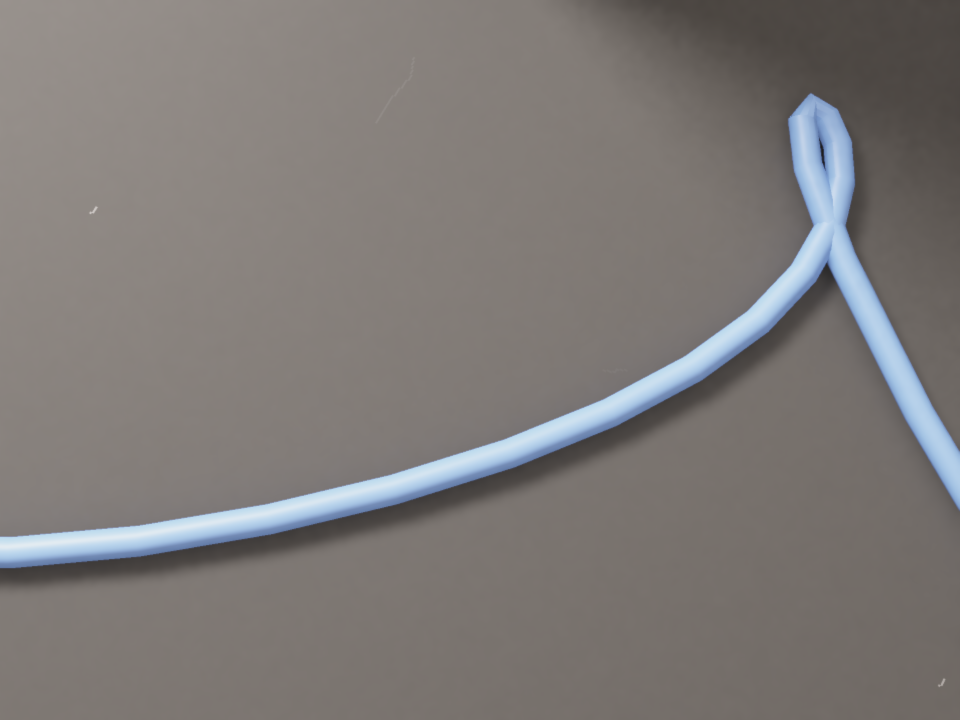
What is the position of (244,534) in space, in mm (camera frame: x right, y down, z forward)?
(-42, 31, 229)

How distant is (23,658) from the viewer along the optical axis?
8.91 inches

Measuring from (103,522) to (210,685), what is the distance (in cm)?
3.5

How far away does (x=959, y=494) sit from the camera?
239 mm

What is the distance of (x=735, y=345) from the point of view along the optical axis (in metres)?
0.241

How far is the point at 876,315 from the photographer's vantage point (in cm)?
24.4

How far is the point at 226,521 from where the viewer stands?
0.228 m

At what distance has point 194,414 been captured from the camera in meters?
0.237

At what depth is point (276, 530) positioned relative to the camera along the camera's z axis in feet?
0.754

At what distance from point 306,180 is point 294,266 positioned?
0.057 ft

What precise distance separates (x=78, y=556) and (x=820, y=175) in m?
0.155

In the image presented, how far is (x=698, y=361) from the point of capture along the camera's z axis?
0.240 meters

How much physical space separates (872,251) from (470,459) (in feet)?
0.294

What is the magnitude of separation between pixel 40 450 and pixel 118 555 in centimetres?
2.5

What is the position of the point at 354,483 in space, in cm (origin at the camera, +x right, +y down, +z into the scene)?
(-2.3, 2.3, 23.6)

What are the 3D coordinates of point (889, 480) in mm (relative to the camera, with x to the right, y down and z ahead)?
(77, 23, 244)

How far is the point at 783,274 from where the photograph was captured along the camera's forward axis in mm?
247

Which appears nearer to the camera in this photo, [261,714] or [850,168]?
[261,714]

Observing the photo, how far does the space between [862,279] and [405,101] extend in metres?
0.094
